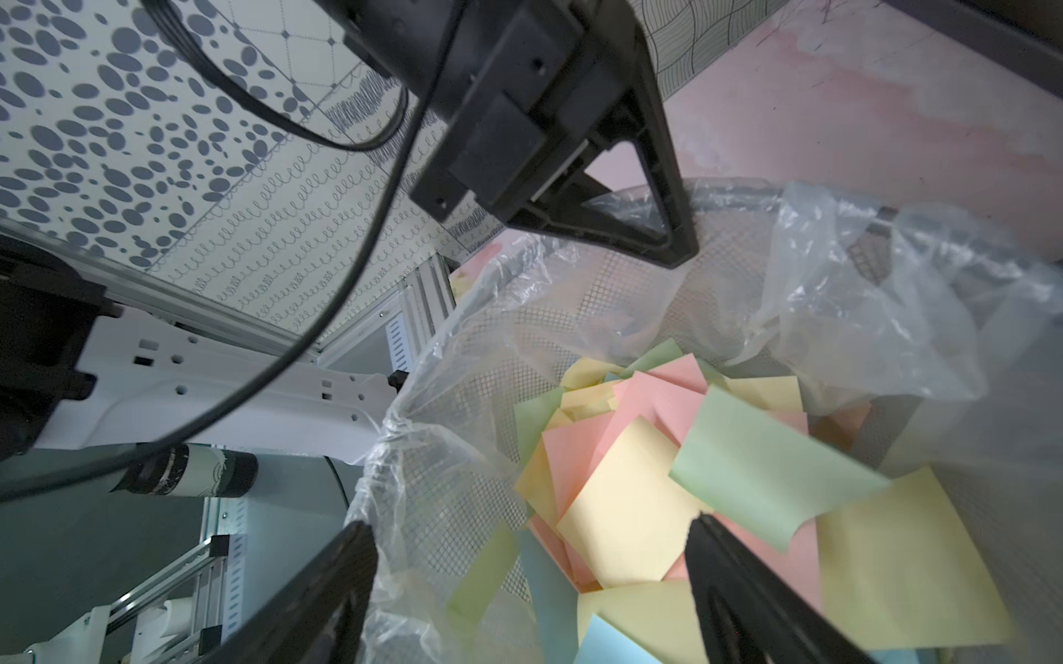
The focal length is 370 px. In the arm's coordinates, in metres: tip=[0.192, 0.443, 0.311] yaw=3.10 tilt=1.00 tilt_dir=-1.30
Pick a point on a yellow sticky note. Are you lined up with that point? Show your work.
Yellow sticky note: pixel (625, 522)
Spot straight below the gripper: (633, 533)
Gap right in the image ≈ -0.004 m
Gap up in the image ≈ 0.005 m
Image right, in the arm's axes = (cos(yaw), sin(yaw)) = (cos(3.10), sin(3.10)) = (-0.999, 0.042)
Image up, in the arm's axes = (-sin(yaw), cos(yaw)) = (-0.042, -0.999)
Move = gap right · image right + gap up · image up = -0.004 · (-0.999, 0.042) + 0.005 · (-0.042, -0.999) = (0.004, -0.005) m
New position = tip + move = (0.192, 0.443) + (0.004, -0.005) = (0.196, 0.438) m
Distance to move = √(0.004² + (-0.005)²) = 0.006 m
Lined up (within 0.02 m)? 0.006 < 0.02, so yes
